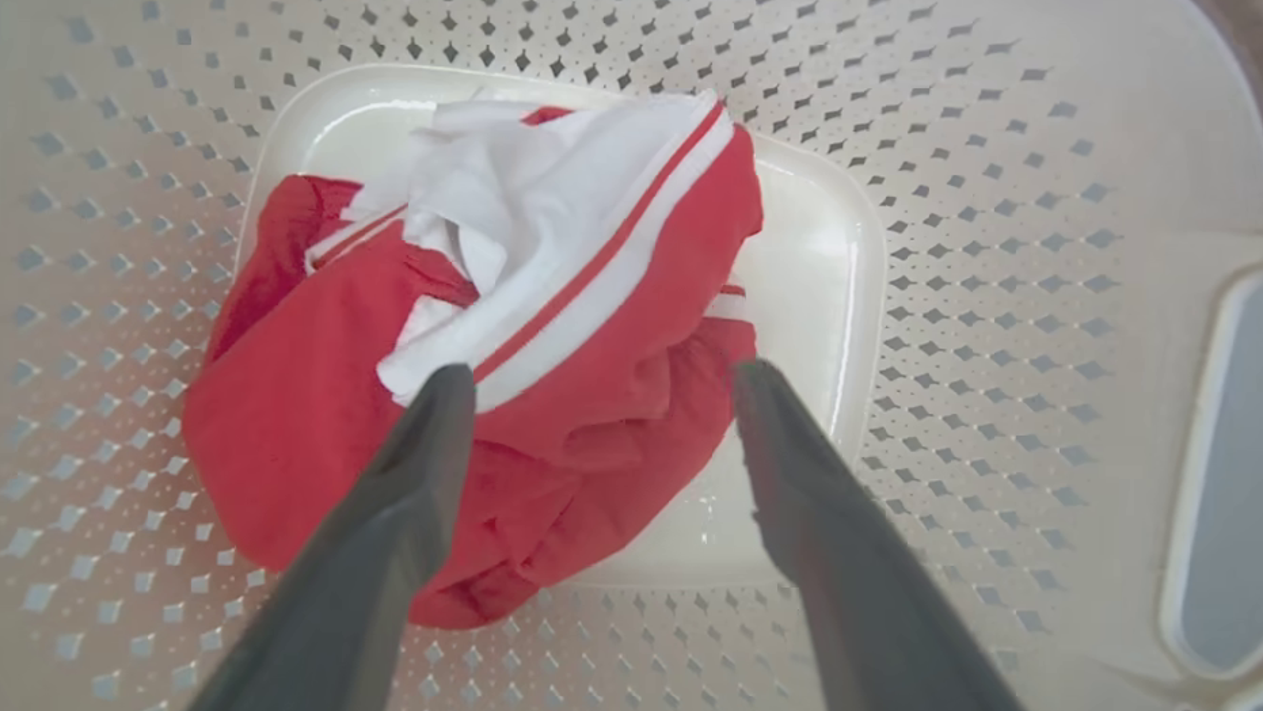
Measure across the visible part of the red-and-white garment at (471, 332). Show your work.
Physical size ≈ 18.7 cm
Opposite edges: (465, 103), (480, 623)
Apparent size = √((480 - 465)² + (623 - 103)²) = 520 px
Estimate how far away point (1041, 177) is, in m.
0.212
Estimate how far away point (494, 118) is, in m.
0.236
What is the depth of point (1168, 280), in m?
0.184
